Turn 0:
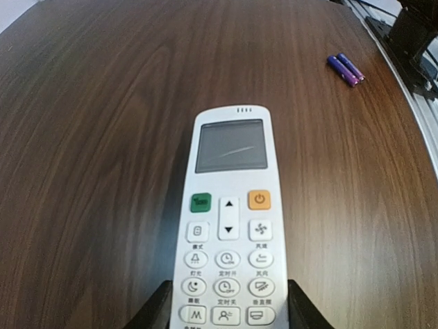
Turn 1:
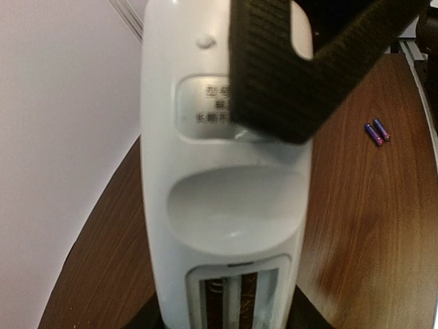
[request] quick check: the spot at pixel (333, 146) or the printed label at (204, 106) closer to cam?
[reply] printed label at (204, 106)
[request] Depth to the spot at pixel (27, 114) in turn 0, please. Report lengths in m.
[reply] 0.171
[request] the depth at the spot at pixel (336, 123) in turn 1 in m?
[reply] 0.340
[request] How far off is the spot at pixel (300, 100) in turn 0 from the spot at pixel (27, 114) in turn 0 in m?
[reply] 0.255
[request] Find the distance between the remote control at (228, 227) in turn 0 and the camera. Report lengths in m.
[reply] 0.094
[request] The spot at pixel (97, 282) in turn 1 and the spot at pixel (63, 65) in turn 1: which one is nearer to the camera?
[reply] spot at pixel (97, 282) in turn 1
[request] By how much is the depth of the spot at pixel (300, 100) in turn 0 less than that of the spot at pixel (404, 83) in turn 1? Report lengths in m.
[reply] 0.127
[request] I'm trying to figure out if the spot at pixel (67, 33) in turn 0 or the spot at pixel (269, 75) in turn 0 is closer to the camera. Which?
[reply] spot at pixel (269, 75) in turn 0
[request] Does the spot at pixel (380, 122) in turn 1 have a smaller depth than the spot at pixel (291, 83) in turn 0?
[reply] no
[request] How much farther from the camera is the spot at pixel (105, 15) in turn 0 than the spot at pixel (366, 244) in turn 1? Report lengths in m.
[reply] 0.049
